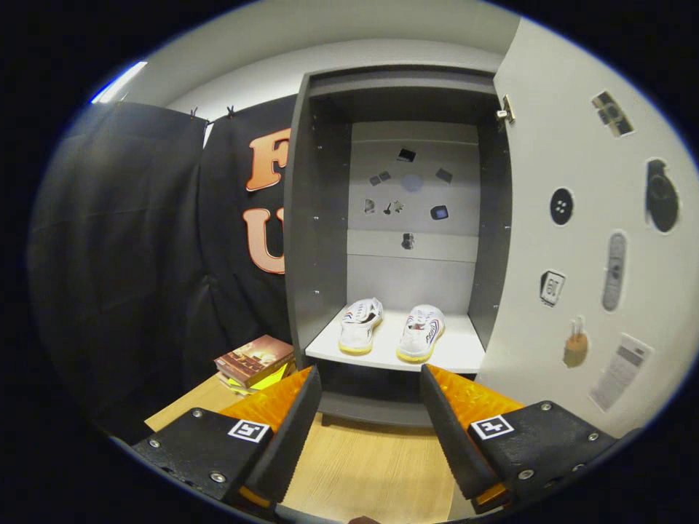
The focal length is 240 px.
**Question:** The spot at (395, 183) or the spot at (306, 312): which one is nearer the camera?
a. the spot at (306, 312)
b. the spot at (395, 183)
**Answer:** a.

**Question:** 1000 millimetres: is the spot at (194, 391) farther than that from the camera?
a. No
b. Yes
**Answer:** a.

**Question:** i need the depth for the spot at (362, 200)
a. 1211 millimetres
b. 4217 millimetres
c. 2260 millimetres
d. 649 millimetres
**Answer:** d.

**Question:** In terms of depth, which comes first from the camera: the spot at (502, 343) or the spot at (228, 169)?
a. the spot at (502, 343)
b. the spot at (228, 169)
**Answer:** a.

